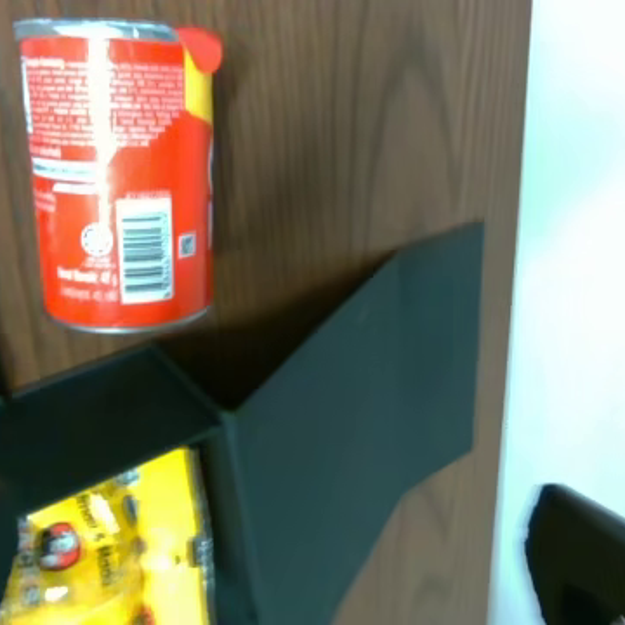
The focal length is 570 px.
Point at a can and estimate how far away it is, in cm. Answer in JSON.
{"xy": [118, 171], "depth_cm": 18.5}
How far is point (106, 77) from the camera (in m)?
0.175
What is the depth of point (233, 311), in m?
0.306
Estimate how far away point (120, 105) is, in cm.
17.8
